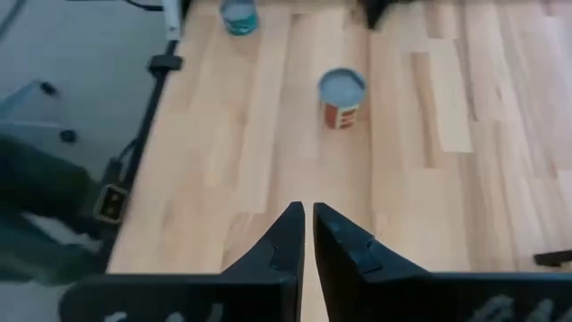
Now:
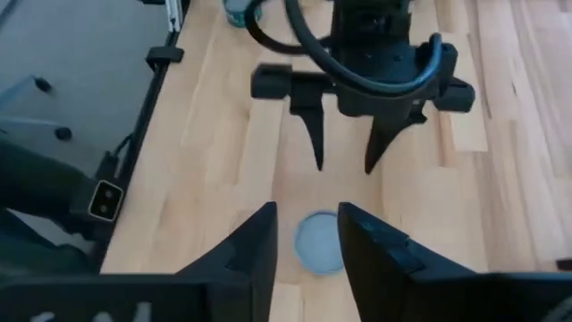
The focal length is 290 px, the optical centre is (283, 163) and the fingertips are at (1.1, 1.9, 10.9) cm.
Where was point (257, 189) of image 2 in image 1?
[254, 190]
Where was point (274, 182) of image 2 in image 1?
[270, 185]
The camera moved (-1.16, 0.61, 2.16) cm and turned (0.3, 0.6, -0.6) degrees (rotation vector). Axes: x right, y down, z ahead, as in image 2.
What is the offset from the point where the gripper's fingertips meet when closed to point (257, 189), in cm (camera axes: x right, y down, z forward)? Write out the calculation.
Match in image 1: (254, 190)
Lens distortion: small
With the camera's turn undone = (254, 190) rotated by (-0.3, -0.6, 0.6) degrees = (251, 191)
Parallax in x = 251 - 257 = -6 px, too small to triangulate
Estimated depth: about 37.4 cm
Right of the camera = (x - centre x) * depth / focal length = (257 - 283) * 37.4 / 290 = -3.4 cm
Down from the camera = (y - centre y) * depth / focal length = (189 - 163) * 37.4 / 290 = 3.4 cm
Offset = (right, down, depth) - fingertips = (-3.4, 3.4, 37.4) - (1.1, 1.9, 10.9) = (-4.5, 1.5, 26.5) cm
Would the fingertips close on that exact spot? no
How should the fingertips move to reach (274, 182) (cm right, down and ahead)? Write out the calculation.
Match in image 1: (270, 185)
Lens distortion: small
With the camera's turn undone = (270, 185) rotated by (-0.3, -0.6, 0.6) degrees = (267, 186)
Parallax in x = 267 - 274 = -7 px, too small to triangulate
Estimated depth: about 37.6 cm
Right of the camera = (x - centre x) * depth / focal length = (274 - 283) * 37.6 / 290 = -1.2 cm
Down from the camera = (y - centre y) * depth / focal length = (182 - 163) * 37.6 / 290 = 2.5 cm
Offset = (right, down, depth) - fingertips = (-1.2, 2.5, 37.6) - (1.1, 1.9, 10.9) = (-2.3, 0.6, 26.7) cm
Would the fingertips close on that exact spot? no
